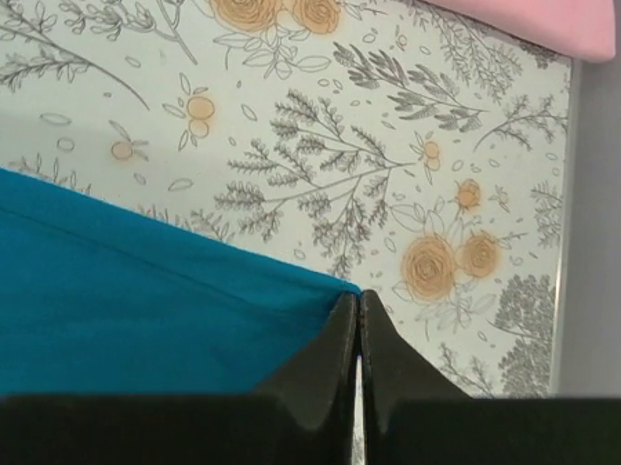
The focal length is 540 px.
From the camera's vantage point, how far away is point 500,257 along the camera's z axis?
0.34 metres

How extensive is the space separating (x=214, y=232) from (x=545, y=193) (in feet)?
0.76

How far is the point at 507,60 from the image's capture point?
35.3cm

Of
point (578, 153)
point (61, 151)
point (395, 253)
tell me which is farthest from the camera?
point (578, 153)

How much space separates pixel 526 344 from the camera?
350mm

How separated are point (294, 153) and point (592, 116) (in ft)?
0.86

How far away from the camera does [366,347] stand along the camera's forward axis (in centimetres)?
10.2

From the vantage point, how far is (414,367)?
9.1cm

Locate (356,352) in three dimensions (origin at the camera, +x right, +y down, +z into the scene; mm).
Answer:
(9, 24, 108)

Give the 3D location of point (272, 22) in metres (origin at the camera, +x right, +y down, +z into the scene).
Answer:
(-0.019, -0.109, 0.285)

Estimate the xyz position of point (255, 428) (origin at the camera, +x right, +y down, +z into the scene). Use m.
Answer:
(-0.003, 0.012, 0.034)

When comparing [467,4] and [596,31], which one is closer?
[467,4]

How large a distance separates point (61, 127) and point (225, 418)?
0.783 ft

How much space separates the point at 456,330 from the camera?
325 millimetres

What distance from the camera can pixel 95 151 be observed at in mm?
248

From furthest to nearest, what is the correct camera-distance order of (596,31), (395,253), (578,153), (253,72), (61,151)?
(578,153), (596,31), (395,253), (253,72), (61,151)

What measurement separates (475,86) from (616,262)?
0.17 meters

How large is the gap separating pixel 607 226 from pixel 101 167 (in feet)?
1.11

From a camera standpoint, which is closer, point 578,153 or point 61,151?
point 61,151

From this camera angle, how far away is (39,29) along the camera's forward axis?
0.24 m

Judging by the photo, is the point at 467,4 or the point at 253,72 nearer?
the point at 253,72

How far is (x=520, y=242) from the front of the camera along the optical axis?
35.1cm

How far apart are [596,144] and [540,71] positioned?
8.1 cm
